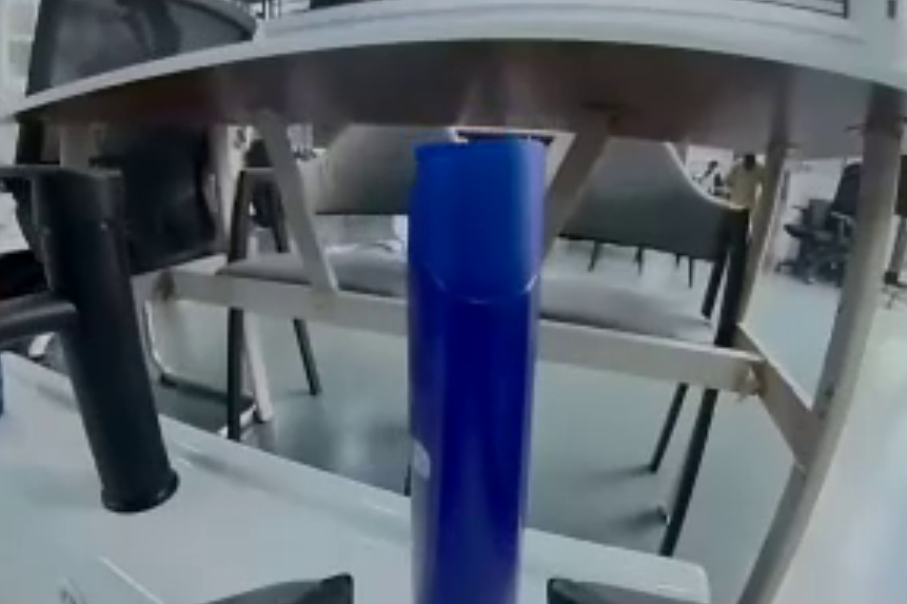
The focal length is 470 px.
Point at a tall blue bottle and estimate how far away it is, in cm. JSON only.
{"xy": [478, 409], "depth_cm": 10.6}
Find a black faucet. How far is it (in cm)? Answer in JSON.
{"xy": [102, 346], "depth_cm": 19.2}
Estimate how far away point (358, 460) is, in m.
1.058
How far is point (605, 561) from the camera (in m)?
0.213
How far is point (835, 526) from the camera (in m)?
0.903
